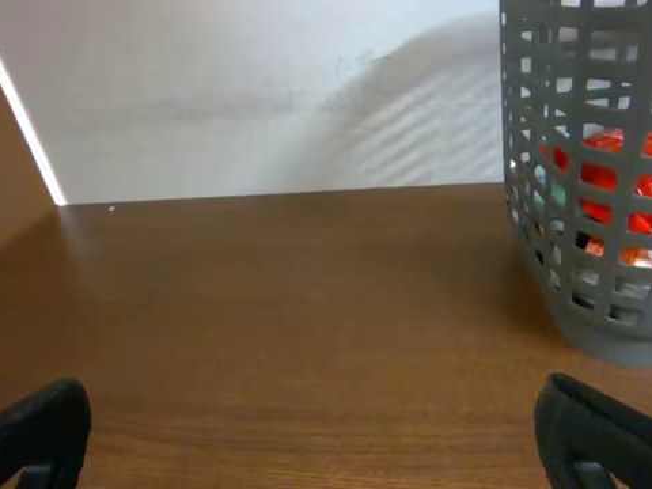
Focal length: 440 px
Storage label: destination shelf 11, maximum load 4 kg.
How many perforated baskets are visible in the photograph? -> One basket
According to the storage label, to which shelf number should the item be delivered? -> Shelf 11
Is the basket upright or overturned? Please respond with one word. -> Upright
I need to know: is the white wall at x=268, y=94 nearer the camera than the point at x=480, y=291 is? -> No.
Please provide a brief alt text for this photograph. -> Grey lattice basket on brown wooden surface
